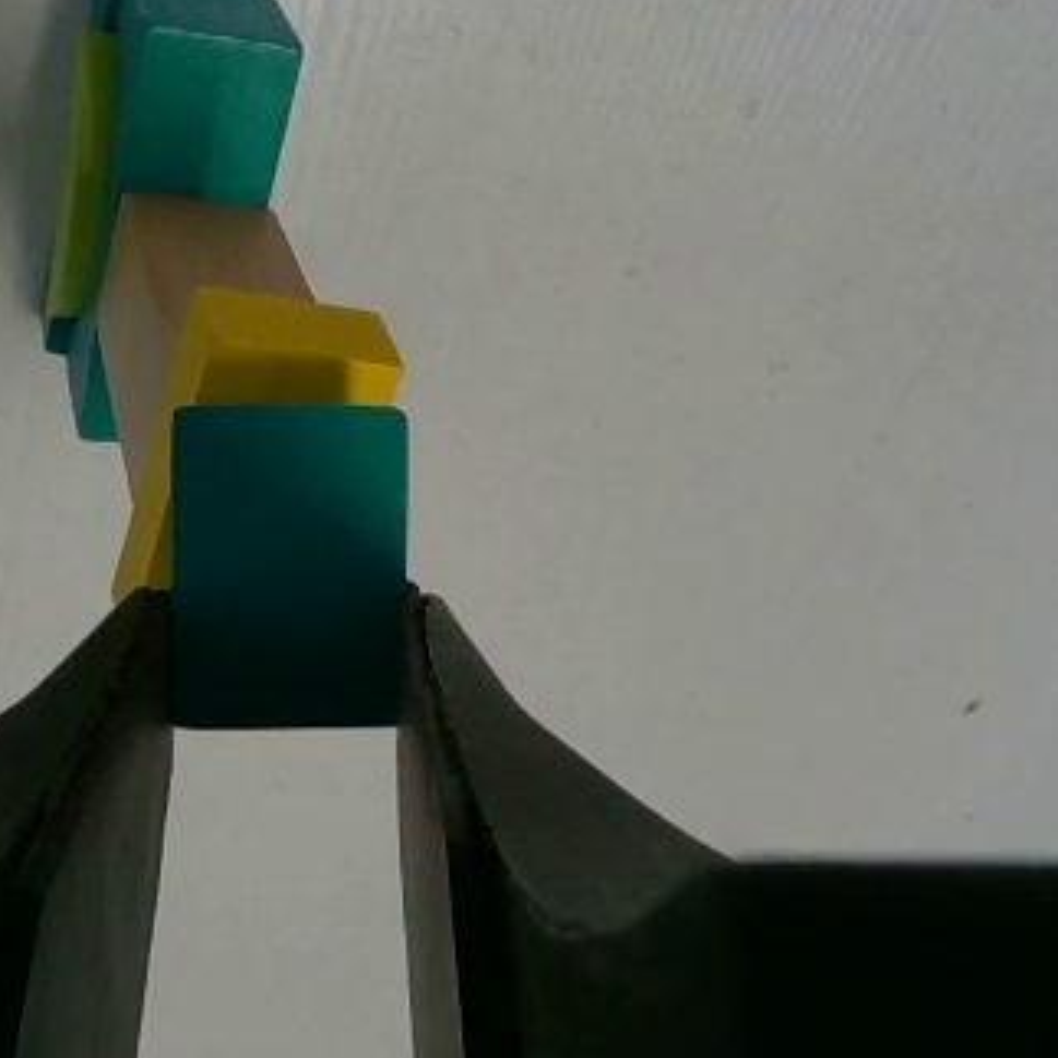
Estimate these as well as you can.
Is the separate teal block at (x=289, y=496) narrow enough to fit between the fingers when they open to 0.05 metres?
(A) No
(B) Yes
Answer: B
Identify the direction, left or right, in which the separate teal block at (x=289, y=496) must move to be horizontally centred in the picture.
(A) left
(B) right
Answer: B
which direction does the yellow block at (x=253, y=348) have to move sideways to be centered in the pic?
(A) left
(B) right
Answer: B
